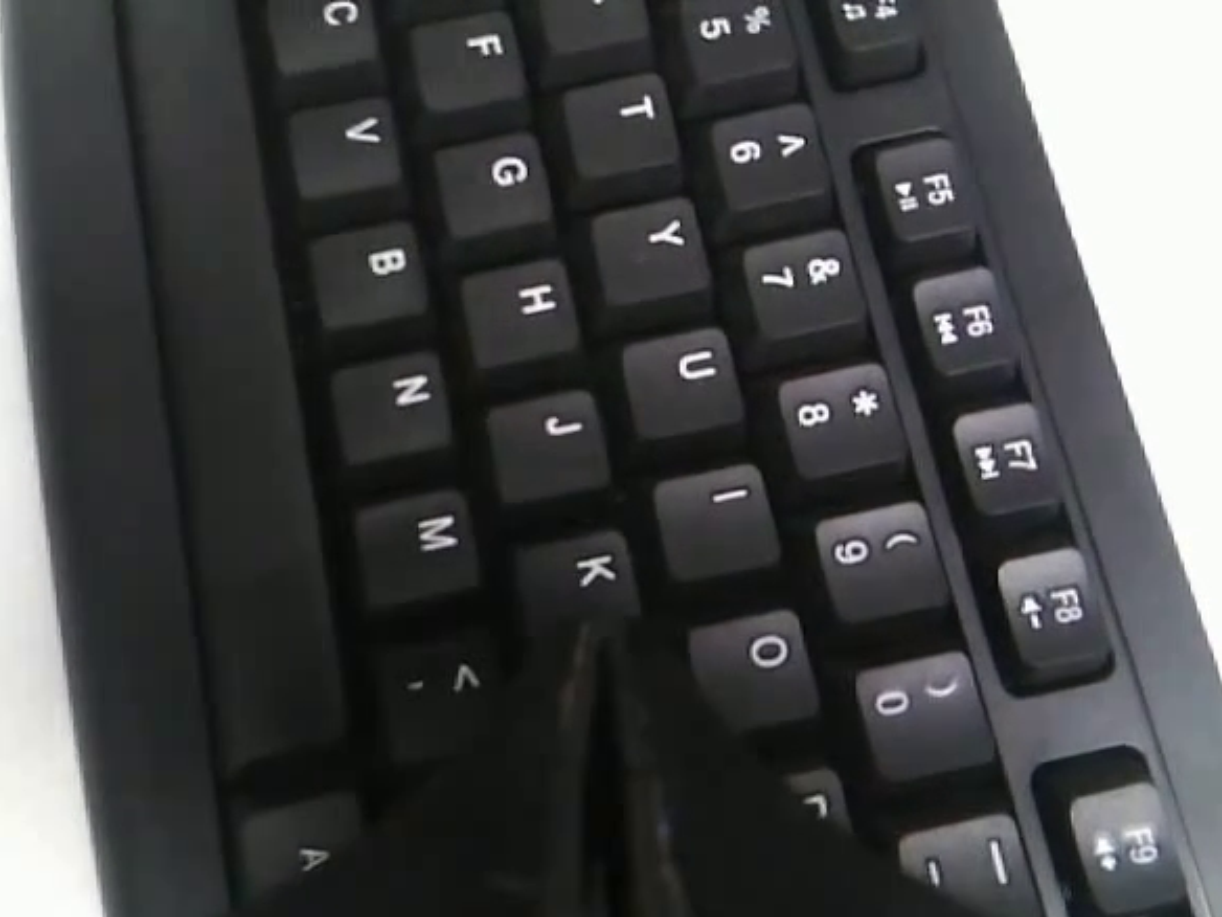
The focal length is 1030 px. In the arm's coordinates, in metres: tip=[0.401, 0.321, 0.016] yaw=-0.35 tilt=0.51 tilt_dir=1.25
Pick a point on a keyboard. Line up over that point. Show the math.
Keyboard: at (499, 323)
Going straight down, the gripper lands at: (601, 740)
Gap right in the picture ≈ -0.015 m
Gap up in the picture ≈ 0.054 m
Picture right, in the arm's axes = (cos(yaw), sin(yaw)) = (cos(-0.35), sin(-0.35)) = (0.939, -0.343)
Picture up, in the arm's axes = (-sin(yaw), cos(yaw)) = (0.343, 0.939)
Move = gap right × picture right + gap up × picture up = -0.015 × (0.939, -0.343) + 0.054 × (0.343, 0.939) = (0.004, 0.056) m
New position = tip + move = (0.401, 0.321) + (0.004, 0.056) = (0.405, 0.377) m
Length of the move = √(0.004² + 0.056²) = 0.056 m
Lined up already (within 0.02 m)? 0.056 ≥ 0.02, so no
